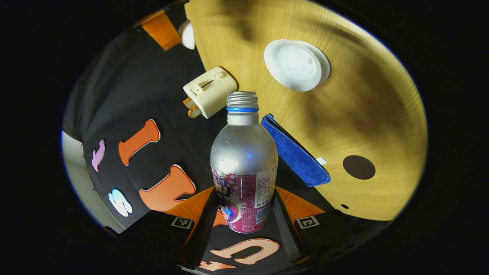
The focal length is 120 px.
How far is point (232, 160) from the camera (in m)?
0.087
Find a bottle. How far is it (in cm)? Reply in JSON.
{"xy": [243, 150], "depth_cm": 8.7}
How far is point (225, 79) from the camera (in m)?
0.357
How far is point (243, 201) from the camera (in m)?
0.095
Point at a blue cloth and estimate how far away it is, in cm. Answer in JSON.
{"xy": [311, 172], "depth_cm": 35.5}
